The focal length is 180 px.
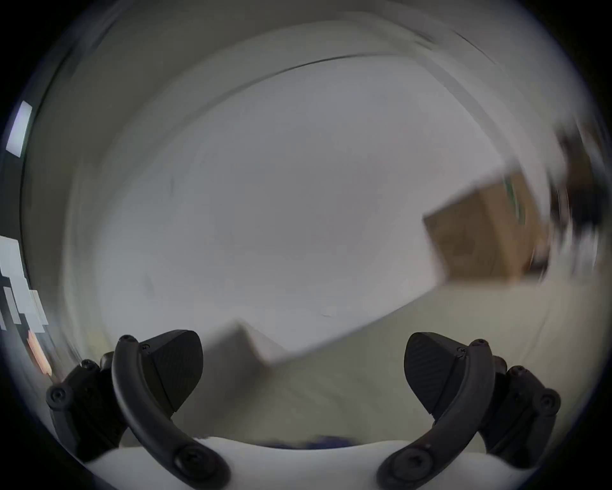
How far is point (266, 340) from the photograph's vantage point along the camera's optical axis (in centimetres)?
121.1

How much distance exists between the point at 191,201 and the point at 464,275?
2303 millimetres

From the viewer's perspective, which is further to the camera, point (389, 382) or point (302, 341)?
point (302, 341)

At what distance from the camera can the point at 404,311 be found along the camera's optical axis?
1.010 meters

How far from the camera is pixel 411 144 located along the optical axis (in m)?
1.185

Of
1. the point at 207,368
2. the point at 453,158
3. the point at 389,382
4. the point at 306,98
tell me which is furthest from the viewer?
the point at 306,98

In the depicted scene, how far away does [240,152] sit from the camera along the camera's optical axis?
1.457 m

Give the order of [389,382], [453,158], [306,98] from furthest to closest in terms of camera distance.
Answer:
[306,98] → [453,158] → [389,382]

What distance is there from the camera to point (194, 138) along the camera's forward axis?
163.8 cm

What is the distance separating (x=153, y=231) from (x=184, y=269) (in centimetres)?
71.6

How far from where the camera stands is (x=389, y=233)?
1152 mm

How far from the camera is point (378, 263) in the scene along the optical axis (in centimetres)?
114.2

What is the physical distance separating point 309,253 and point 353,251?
0.298 metres

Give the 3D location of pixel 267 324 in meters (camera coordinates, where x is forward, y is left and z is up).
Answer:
(1.225, 0.280, -0.575)

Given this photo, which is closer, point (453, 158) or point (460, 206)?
point (460, 206)

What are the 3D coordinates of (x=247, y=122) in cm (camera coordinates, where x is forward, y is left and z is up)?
(150.0, 59.2, 125.0)

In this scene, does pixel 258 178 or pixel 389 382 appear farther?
pixel 258 178

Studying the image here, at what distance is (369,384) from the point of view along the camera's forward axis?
50.8cm

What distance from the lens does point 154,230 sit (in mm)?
1560

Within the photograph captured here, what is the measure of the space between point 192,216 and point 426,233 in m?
1.949

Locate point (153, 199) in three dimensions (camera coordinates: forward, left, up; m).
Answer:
(1.633, 1.844, 0.555)

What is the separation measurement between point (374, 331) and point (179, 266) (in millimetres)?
1695

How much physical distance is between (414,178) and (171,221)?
225.0cm
